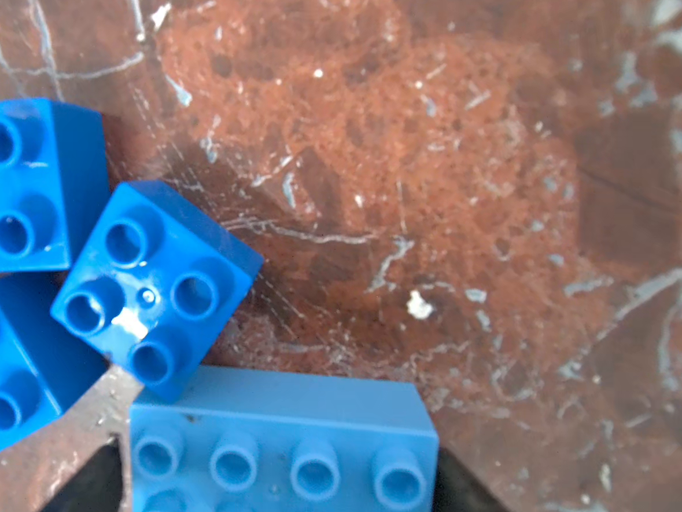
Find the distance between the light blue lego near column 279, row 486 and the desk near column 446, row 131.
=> 7.8 centimeters.
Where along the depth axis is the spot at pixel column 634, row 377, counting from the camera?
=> 10.5 centimeters.
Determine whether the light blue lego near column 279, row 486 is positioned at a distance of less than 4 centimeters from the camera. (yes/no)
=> No.
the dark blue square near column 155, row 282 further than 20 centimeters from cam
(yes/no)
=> No.
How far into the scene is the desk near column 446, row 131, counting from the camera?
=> 9.0 centimeters.
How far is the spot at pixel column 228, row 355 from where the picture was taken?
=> 9.6 centimeters.
